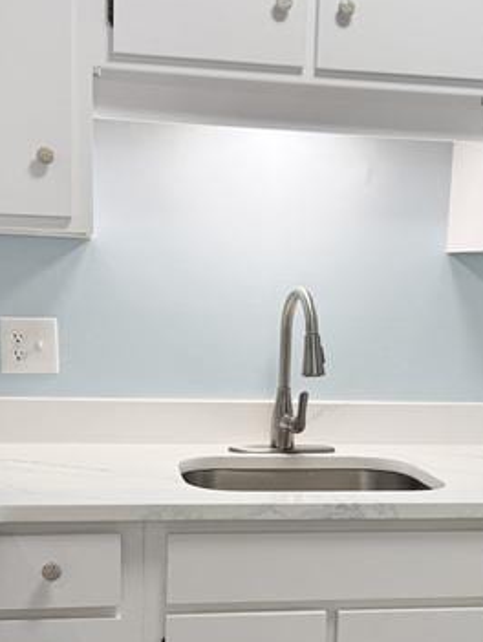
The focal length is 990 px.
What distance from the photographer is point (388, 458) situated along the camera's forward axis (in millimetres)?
2130

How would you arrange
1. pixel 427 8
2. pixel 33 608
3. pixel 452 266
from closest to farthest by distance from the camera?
pixel 33 608, pixel 427 8, pixel 452 266

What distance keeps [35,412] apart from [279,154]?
770mm

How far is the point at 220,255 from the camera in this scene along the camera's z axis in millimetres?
2226

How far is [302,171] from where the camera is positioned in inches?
88.4

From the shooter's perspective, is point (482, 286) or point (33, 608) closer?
point (33, 608)

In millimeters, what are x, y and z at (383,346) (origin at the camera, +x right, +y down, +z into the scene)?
(327, 61, 2293)

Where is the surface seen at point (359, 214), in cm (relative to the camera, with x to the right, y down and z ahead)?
(27, -23, 227)

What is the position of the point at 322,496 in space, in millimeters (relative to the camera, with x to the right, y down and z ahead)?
(144, 310, 1731)

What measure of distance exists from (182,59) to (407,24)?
43 centimetres

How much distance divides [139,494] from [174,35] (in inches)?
32.9

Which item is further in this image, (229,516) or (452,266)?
(452,266)

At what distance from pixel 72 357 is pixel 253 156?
59 cm

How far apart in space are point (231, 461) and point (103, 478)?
1.23 ft

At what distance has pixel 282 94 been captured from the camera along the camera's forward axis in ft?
6.59

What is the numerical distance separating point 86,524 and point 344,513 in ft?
1.44

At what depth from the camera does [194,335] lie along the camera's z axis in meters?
2.22

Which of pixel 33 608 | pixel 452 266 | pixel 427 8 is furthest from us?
pixel 452 266

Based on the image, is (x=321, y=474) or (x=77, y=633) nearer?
(x=77, y=633)

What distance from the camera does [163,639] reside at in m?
1.68

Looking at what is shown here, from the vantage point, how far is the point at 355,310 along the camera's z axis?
2.28 m

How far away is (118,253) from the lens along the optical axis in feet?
7.19

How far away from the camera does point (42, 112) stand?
6.14ft
